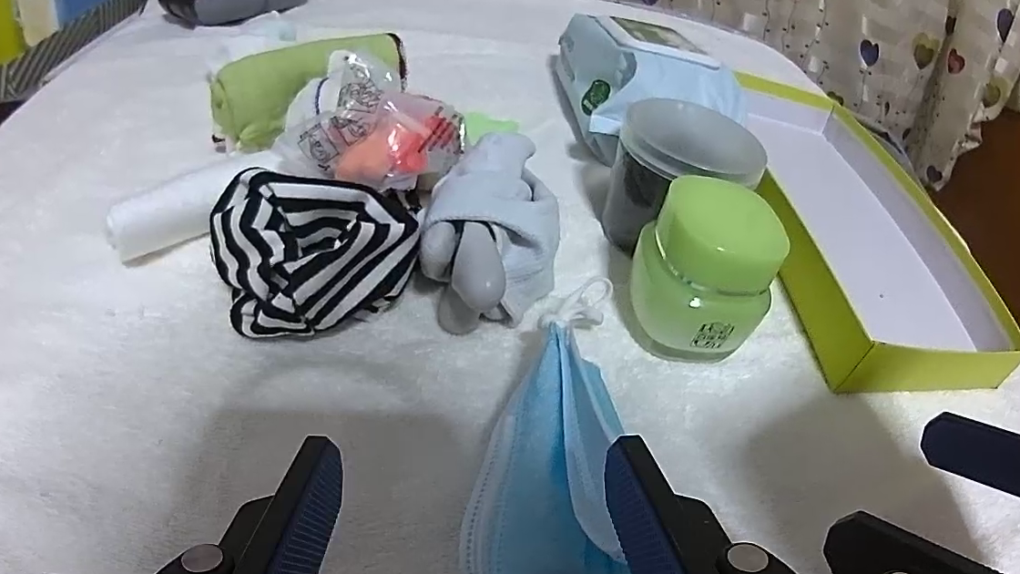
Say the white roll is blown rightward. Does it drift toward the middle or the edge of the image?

the middle

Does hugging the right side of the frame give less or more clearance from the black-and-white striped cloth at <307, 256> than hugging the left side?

more

